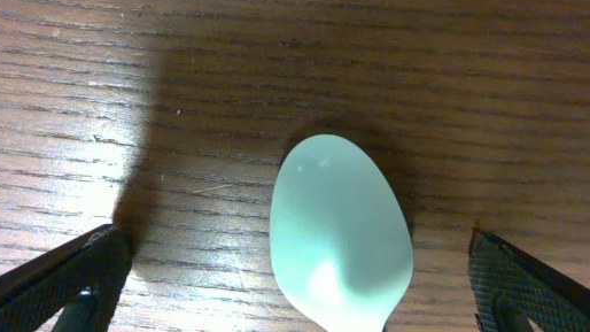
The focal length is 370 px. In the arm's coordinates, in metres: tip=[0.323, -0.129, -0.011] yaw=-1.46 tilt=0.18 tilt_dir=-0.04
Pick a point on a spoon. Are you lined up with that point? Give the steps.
Spoon: at (340, 239)
Spot straight below the gripper: (292, 260)
Gap right in the picture ≈ 0.011 m
Gap up in the picture ≈ 0.009 m
Picture right, in the arm's axes = (cos(yaw), sin(yaw)) = (cos(-1.46), sin(-1.46)) = (0.111, -0.994)
Picture up, in the arm's axes = (-sin(yaw), cos(yaw)) = (0.994, 0.111)
Move = gap right × picture right + gap up × picture up = 0.011 × (0.111, -0.994) + 0.009 × (0.994, 0.111) = (0.010, -0.010) m
Goal = tip + move = (0.323, -0.129) + (0.010, -0.010) = (0.333, -0.139) m
Length of the move = √(0.010² + (-0.010)²) = 0.014 m
Lined up (within 0.02 m)? 0.014 < 0.02, so yes
